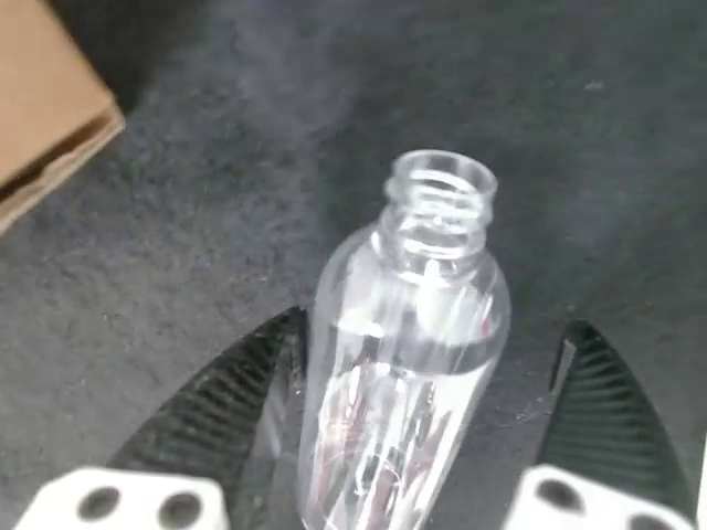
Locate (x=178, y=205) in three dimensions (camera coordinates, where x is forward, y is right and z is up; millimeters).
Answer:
(121, -41, 13)

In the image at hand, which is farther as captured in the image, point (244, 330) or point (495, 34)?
point (244, 330)

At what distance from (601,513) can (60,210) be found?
0.129m

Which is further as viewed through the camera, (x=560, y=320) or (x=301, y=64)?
(x=560, y=320)

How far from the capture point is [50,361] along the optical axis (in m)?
0.162

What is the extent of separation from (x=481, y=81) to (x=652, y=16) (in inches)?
1.18

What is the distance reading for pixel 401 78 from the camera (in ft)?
0.321

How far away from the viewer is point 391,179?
0.110 meters

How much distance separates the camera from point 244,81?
101 millimetres

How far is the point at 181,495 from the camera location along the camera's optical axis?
7.6cm

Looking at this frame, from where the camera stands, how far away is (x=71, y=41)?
0.099m

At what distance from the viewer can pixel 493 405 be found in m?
0.155

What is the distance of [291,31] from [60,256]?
0.290 ft

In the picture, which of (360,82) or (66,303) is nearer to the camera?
(360,82)

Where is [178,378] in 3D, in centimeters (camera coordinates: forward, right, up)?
(16.2, -5.4, -3.8)

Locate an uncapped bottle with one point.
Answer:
[409,366]

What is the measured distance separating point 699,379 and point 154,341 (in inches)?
6.16

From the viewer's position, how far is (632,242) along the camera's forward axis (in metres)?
0.115
